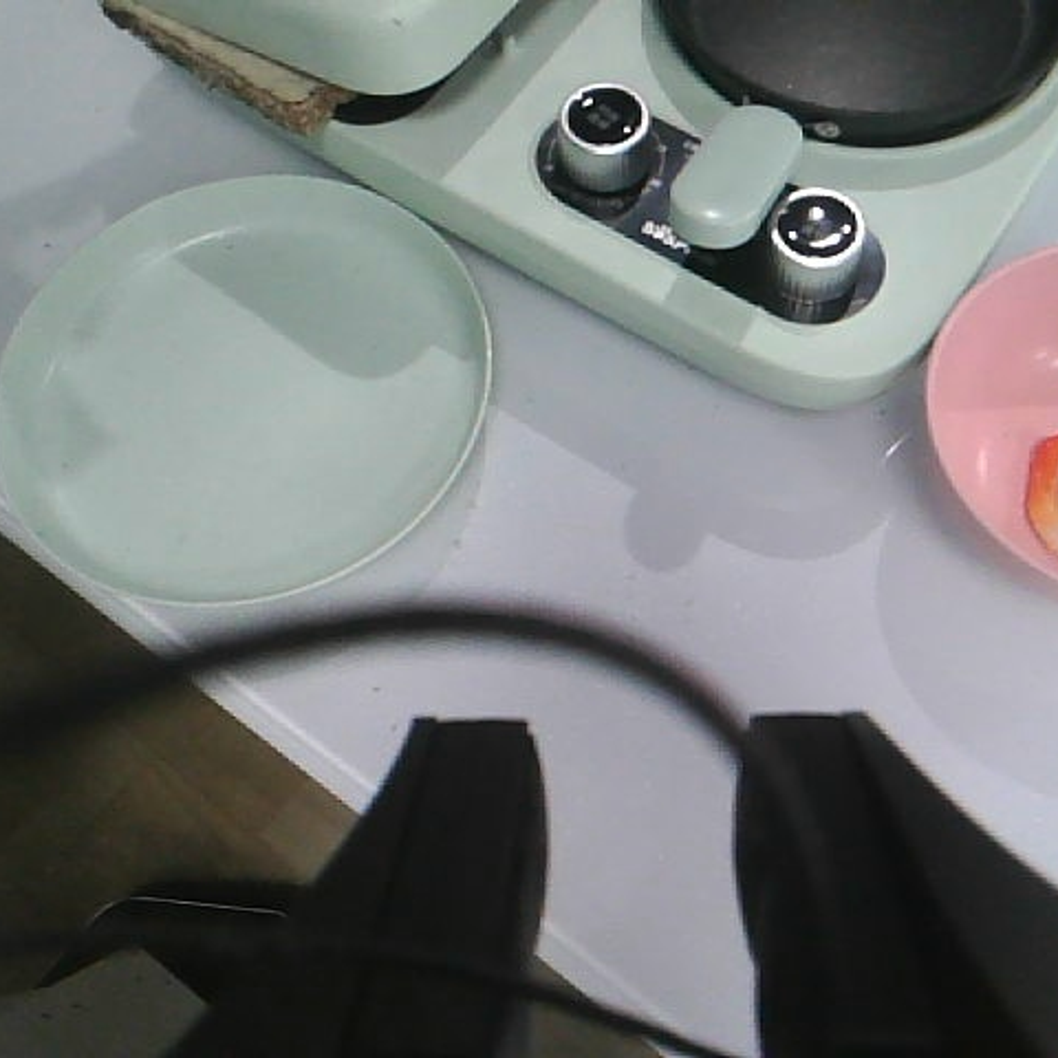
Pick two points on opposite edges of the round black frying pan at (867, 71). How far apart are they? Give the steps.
Actual size ≈ 12.3 cm
Opposite edges: (699, 72), (1048, 72)
Size in the image = 1048 - 699 = 349 px
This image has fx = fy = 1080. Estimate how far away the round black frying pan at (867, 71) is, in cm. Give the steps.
Depth = focal length * actual size / size in the image = 1080 * 12.3 / 349 = 38.1 cm
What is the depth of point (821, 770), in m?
0.094
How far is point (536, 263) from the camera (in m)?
0.400
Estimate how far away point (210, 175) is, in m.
0.475
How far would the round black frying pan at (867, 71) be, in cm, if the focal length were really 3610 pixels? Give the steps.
Depth = focal length * actual size / size in the image = 3610 * 12.3 / 349 = 127.2 cm
